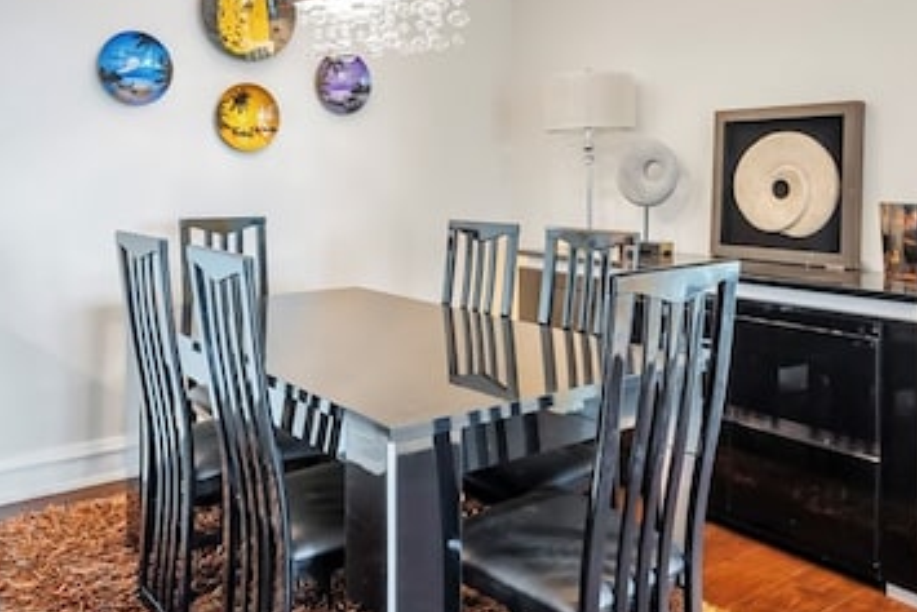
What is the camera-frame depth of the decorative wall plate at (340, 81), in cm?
440.6
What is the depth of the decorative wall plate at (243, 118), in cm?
407.4
